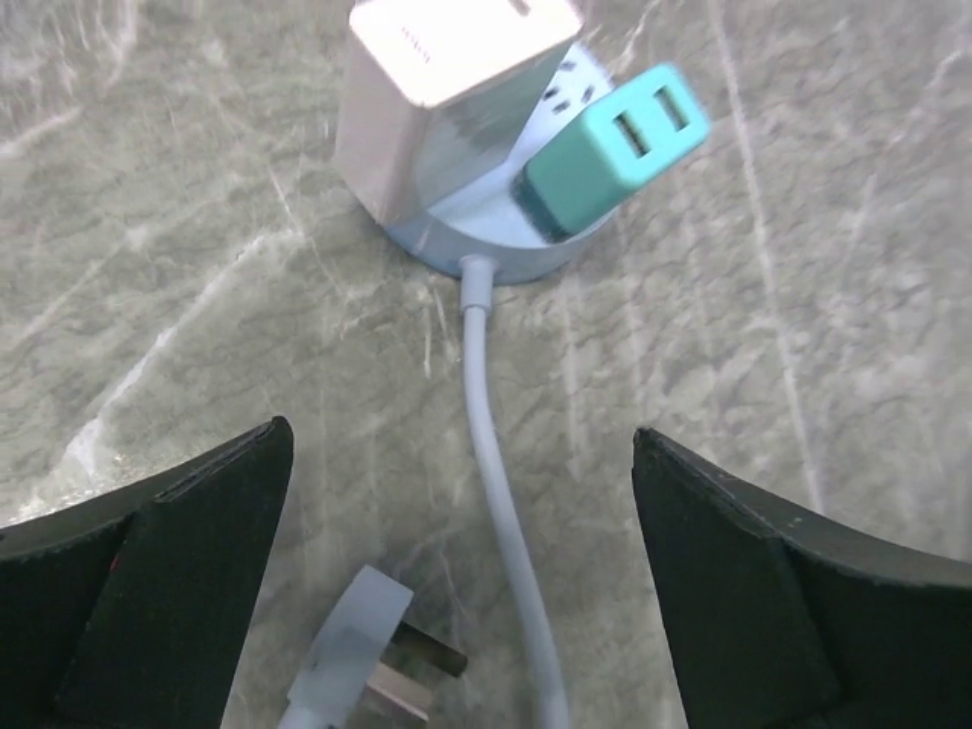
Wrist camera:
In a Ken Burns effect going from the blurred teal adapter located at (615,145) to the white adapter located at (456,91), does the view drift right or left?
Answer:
Left.
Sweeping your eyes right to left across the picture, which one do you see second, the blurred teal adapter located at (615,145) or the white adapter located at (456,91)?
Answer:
The white adapter.
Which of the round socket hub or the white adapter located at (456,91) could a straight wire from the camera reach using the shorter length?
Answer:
The white adapter.
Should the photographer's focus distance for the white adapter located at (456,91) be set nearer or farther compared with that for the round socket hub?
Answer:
Nearer.
